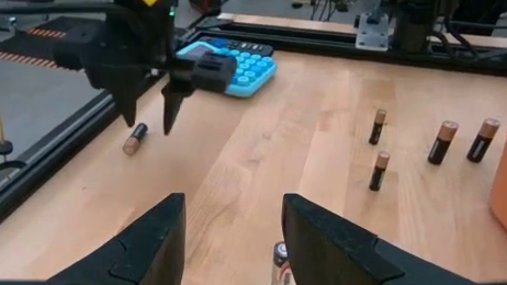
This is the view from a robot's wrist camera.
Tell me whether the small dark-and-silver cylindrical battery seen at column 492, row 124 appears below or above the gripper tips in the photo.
above
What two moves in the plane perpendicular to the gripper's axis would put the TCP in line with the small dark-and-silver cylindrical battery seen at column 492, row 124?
27.9cm to the right and 4.6cm down
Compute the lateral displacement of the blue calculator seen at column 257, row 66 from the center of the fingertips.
6.2cm to the right
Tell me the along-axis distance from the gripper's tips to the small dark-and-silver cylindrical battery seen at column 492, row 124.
24.9cm
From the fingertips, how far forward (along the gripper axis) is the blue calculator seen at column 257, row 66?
44.4cm
